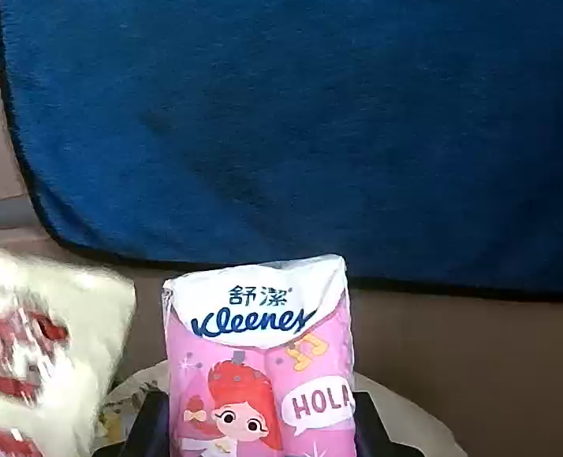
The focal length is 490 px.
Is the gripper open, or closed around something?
The gripper is closed around a pink and white Kleenex pack.
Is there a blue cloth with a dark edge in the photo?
Yes, a blue cloth with a dark edge fills much of the upper part of the photo.
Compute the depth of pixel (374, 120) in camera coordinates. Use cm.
roughly 20.9 cm
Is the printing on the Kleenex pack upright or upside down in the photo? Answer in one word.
Upright
